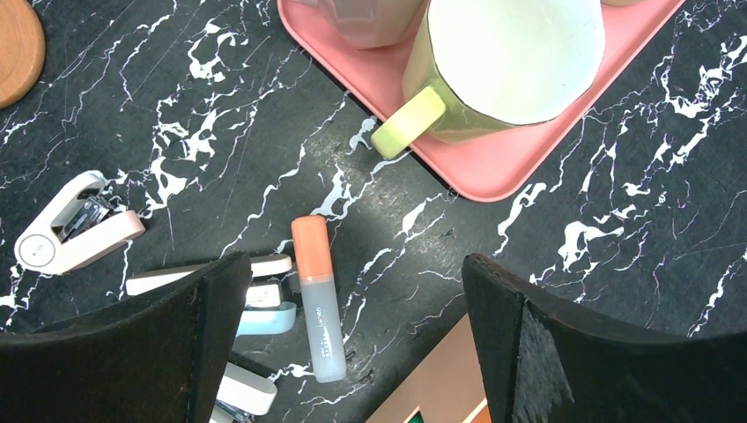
On a round trip from its current spot to the white stapler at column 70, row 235 and back, does the gripper's return leg head left in the camera view?
Answer: No.
Compared with the left side of the image, does the right side show less or more of the white stapler?
Answer: Less.
Suppose the image is mirrored across its horizontal midline. Is the orange coaster at column 22, row 34 then right or left of centre?
Answer: Left.
